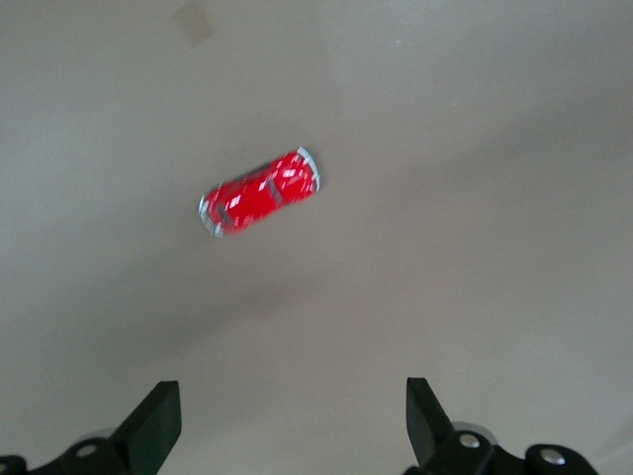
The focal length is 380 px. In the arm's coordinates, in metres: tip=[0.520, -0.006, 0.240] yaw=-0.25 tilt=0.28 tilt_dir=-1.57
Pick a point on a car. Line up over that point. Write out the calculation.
Car: pixel (240, 202)
Where the gripper would land: (291, 220)
Gap right in the image ≈ -0.046 m
Gap up in the image ≈ 0.026 m
Image right, in the arm's axes = (cos(yaw), sin(yaw)) = (cos(-0.25), sin(-0.25)) = (0.969, -0.247)
Image up, in the arm's axes = (-sin(yaw), cos(yaw)) = (0.247, 0.969)
Move = gap right × image right + gap up × image up = -0.046 × (0.969, -0.247) + 0.026 × (0.247, 0.969) = (-0.038, 0.037) m
New position = tip + move = (0.520, -0.006) + (-0.038, 0.037) = (0.482, 0.031) m
Length of the move = √((-0.038)² + 0.037²) = 0.053 m
Lined up already (within 0.02 m)? 0.053 ≥ 0.02, so no
